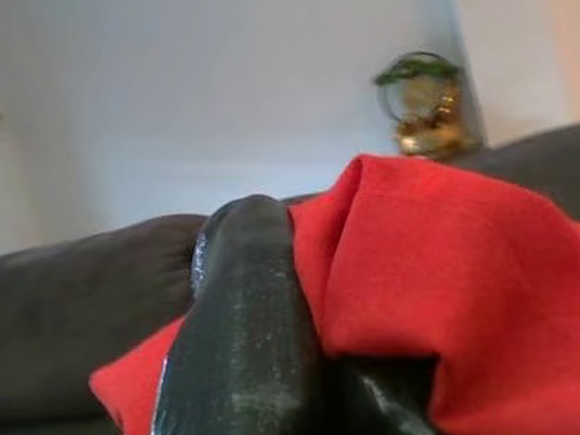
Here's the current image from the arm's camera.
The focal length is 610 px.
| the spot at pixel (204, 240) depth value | 9 cm |
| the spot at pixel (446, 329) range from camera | 6 cm |
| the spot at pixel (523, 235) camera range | 7 cm |
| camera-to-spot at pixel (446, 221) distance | 6 cm |
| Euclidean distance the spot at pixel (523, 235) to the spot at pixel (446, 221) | 1 cm |
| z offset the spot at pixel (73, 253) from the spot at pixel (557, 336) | 70 cm |
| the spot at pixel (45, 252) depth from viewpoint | 79 cm |
